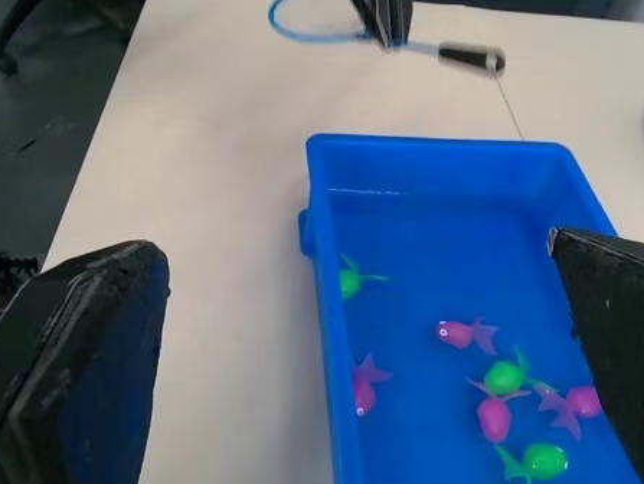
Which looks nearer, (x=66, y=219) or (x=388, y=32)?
(x=388, y=32)

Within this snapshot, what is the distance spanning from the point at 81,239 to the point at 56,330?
0.352 metres

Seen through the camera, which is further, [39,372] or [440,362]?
[440,362]

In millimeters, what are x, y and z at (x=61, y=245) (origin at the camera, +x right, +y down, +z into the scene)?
(-176, 2, 383)

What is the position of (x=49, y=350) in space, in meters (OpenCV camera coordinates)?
(-0.029, 0.012, 0.062)

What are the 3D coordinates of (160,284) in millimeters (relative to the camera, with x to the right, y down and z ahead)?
(-27, 7, 97)

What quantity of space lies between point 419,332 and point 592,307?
27.3 centimetres

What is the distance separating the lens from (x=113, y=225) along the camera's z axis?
0.401m

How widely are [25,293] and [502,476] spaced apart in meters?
0.293

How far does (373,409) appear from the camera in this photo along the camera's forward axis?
32.3 cm

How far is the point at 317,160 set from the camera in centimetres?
34.6

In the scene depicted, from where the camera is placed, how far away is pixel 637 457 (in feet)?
0.255

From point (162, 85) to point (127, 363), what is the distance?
47.6cm

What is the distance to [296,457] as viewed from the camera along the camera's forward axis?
0.316 metres

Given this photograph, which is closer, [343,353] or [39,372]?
[39,372]

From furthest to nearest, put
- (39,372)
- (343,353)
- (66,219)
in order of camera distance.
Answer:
(66,219)
(343,353)
(39,372)

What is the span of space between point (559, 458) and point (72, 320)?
0.300m

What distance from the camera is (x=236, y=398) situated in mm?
333

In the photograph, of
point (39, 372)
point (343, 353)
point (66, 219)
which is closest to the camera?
point (39, 372)

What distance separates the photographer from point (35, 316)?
66mm

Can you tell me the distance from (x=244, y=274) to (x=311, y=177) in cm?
9.1

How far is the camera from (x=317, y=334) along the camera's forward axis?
1.180 feet

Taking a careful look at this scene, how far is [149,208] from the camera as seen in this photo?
1.366ft
